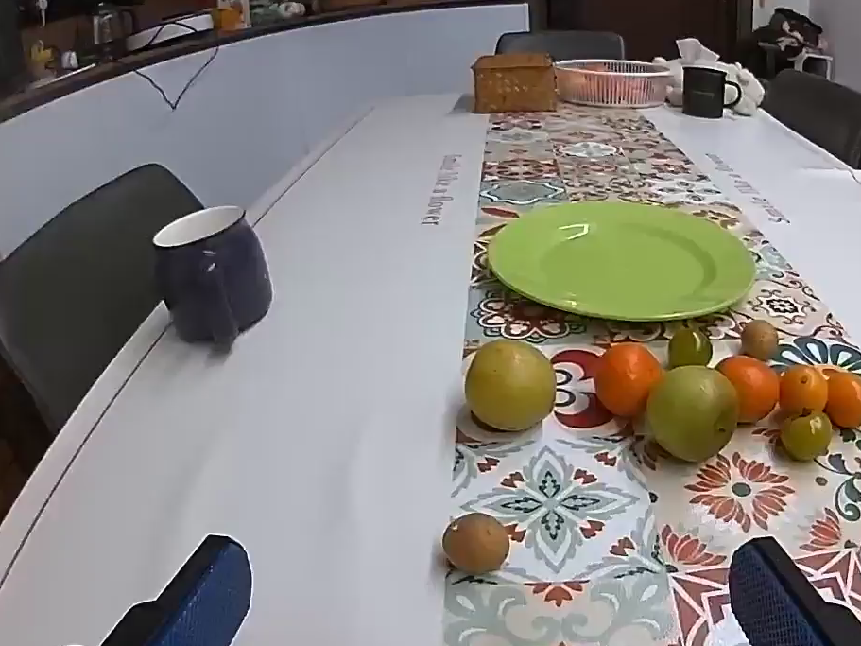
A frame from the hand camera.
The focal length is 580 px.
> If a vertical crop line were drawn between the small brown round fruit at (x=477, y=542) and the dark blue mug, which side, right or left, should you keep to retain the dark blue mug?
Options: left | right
left
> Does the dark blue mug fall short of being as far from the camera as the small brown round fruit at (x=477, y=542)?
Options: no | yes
no
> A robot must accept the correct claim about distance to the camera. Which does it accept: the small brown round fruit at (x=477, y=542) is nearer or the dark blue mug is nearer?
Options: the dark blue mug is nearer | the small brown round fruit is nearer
the small brown round fruit is nearer
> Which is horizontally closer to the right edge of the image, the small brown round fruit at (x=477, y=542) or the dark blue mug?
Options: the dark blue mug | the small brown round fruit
the small brown round fruit
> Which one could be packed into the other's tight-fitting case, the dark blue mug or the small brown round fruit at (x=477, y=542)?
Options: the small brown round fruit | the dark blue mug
the small brown round fruit
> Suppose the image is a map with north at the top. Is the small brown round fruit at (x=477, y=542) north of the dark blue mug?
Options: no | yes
no
